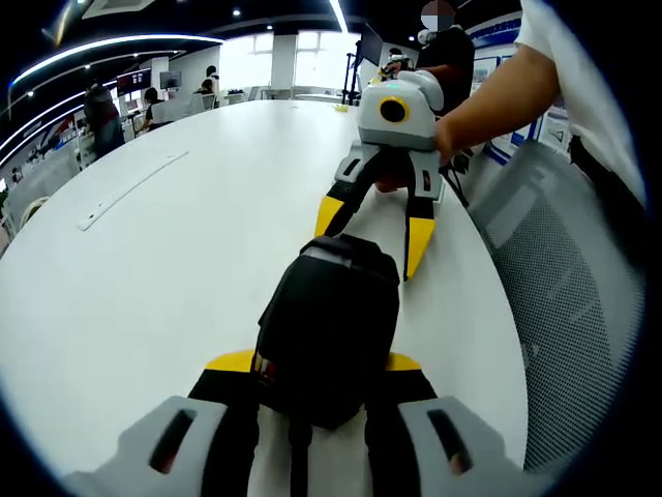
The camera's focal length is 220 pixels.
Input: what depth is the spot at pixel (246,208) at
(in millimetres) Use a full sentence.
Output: The distance between the lens and the spot at pixel (246,208) is 239mm.
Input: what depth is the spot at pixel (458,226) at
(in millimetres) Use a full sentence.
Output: The distance between the lens and the spot at pixel (458,226) is 269mm.
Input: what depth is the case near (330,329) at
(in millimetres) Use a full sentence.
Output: The distance between the lens and the case near (330,329) is 63mm.
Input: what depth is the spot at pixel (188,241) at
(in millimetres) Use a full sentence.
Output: The distance between the lens and the spot at pixel (188,241) is 190mm.
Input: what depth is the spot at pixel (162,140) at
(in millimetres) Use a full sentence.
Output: The distance between the lens and the spot at pixel (162,140) is 509mm.
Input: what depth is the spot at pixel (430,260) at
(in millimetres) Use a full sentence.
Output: The distance between the lens and the spot at pixel (430,260) is 208mm.
